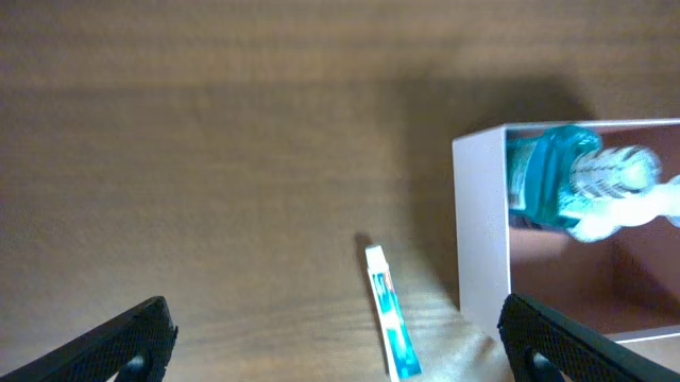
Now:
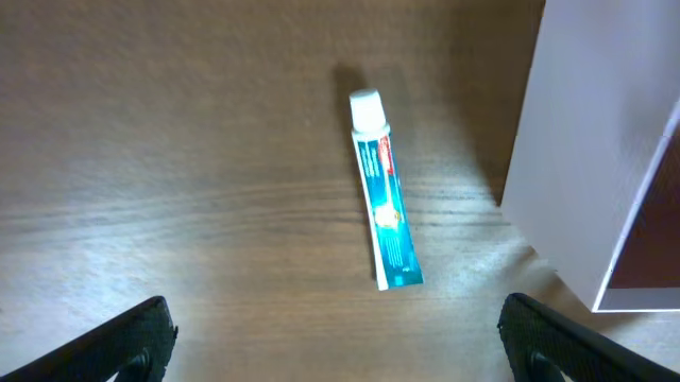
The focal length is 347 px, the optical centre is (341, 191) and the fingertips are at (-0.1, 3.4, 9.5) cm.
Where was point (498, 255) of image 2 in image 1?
[468, 348]
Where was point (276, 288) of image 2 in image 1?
out of view
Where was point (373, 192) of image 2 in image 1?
[383, 305]
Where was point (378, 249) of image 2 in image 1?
[389, 348]
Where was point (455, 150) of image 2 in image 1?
[426, 276]
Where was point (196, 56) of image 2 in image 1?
[281, 232]
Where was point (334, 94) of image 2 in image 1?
[355, 249]
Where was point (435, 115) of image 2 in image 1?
[411, 257]
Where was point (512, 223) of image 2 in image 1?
[471, 322]
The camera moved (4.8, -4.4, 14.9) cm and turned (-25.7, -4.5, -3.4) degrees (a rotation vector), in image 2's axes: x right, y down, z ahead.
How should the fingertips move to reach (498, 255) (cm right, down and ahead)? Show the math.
In image 1: (468, 348)
Lens distortion: small
Corrected for the turn = (468, 348) rotated by (25.7, 4.5, 3.4) degrees = (482, 192)
Parallax in y = 192 - 255 = -63 px
Pixels from centre = 192 - 191 = 1 px
Depth = (focal length * move down - pixels from centre * move ahead) / parallax = (347 * (-4.4) - 1 * 14.9) / (-63) = (-1526.8 - 14.9) / (-63) = -1541.7 / (-63) = 24.5 cm
Right of the camera ~ 11.2 cm
Down from the camera ~ 4.5 cm
From the fingertips = (right, down, depth) - fingertips = (11.2, 4.5, 24.5) - (-0.1, 3.4, 9.5) = (11.3, 1.1, 15.0) cm
If I closed now, would that point be between the fingertips? no
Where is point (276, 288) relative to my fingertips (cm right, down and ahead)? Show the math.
In image 1: out of view, so can't triangulate
Depth ~ 26.0 cm
Right of the camera = (x - centre x) * depth / focal length = (276 - 341) * 26.0 / 347 = -4.9 cm
Down from the camera = (y - centre y) * depth / focal length = (288 - 191) * 26.0 / 347 = 7.3 cm
From the fingertips = (right, down, depth) - fingertips = (-4.9, 7.3, 26.0) - (-0.1, 3.4, 9.5) = (-4.8, 3.9, 16.5) cm
If I closed now, would that point be between the fingertips? no
